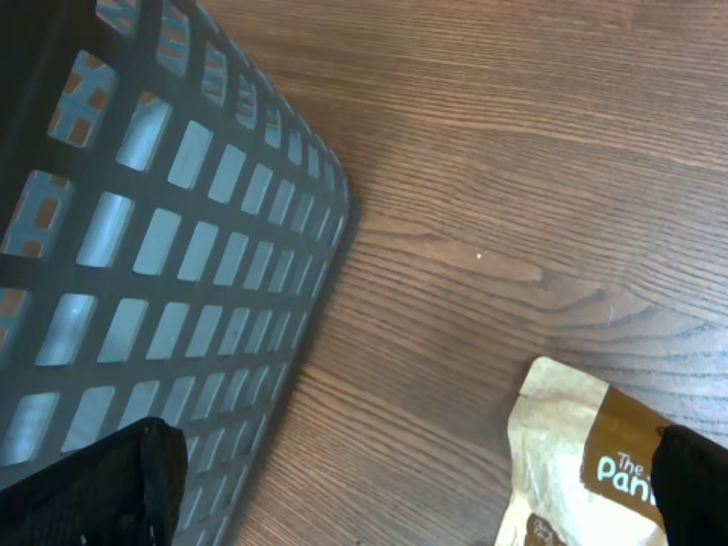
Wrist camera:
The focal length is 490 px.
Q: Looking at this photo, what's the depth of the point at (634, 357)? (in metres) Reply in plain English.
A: It's 0.281 meters away.
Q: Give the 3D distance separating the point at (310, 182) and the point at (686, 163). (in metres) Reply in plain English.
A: About 0.229 meters, straight-line.
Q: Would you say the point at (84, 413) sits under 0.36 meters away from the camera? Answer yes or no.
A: Yes
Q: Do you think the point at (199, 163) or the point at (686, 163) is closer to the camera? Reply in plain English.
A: It looks like the point at (199, 163) is nearer.
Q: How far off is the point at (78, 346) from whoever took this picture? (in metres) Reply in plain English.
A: Close to 0.181 meters.
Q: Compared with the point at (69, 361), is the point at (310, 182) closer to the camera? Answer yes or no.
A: No
